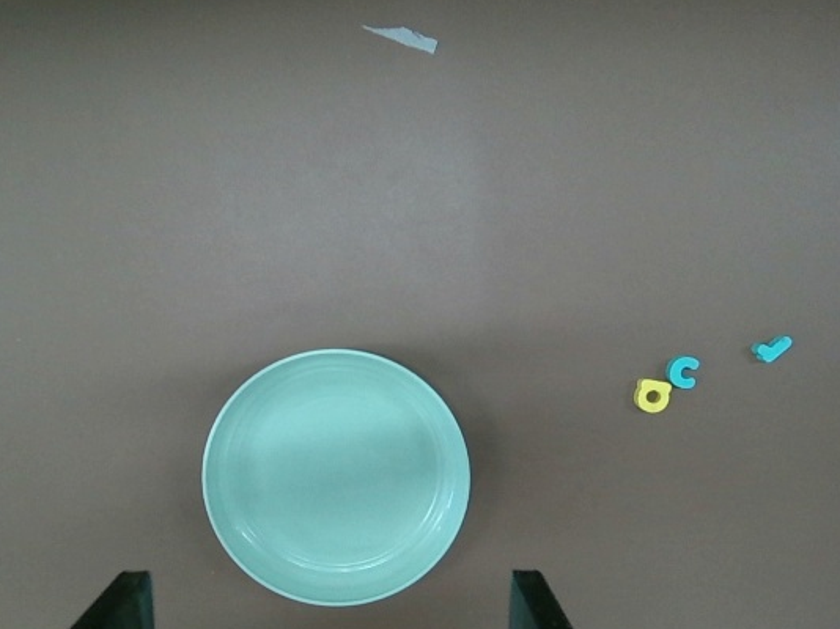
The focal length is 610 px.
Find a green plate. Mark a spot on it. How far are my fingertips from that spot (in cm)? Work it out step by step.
Where the fingertips would meet: at (333, 584), depth ~ 16.4 cm
Green plate: at (337, 480), depth ~ 47.1 cm
Ahead = object depth - fingertip depth = 47.1 - 16.4 = 30.7 cm
Right of the fingertips ~ -1.6 cm
Down from the fingertips ~ 3.5 cm
Distance = sqrt(ahead**2 + right**2 + down**2) = sqrt(30.7**2 + (-1.6)**2 + 3.5**2) = 30.9 cm
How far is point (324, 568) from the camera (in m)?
0.474
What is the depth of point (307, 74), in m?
0.438
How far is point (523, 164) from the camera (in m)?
0.448
